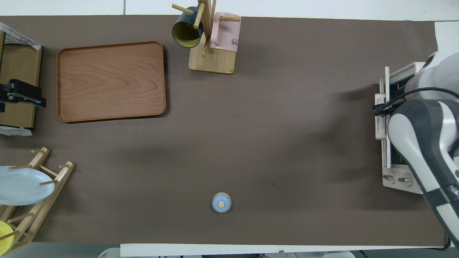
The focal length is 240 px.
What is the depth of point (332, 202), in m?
0.84
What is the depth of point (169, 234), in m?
0.82
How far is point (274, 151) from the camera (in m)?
0.85
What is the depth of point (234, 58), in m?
0.86
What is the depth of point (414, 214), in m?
0.83
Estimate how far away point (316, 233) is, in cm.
82.0
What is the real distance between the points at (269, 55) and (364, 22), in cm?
36.9
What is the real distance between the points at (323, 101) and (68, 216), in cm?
95.2
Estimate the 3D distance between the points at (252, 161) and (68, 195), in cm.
63.2
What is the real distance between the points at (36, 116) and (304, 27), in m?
1.00
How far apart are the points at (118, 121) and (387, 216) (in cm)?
97.6
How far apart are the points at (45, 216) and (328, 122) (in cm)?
101.0
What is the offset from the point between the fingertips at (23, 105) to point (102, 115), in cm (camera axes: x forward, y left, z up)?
30.8, -1.4, -0.6
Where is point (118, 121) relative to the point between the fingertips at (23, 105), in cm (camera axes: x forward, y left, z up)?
30.9, -6.9, -2.6
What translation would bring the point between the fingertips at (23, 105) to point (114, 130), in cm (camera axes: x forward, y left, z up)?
30.9, -5.3, -5.9
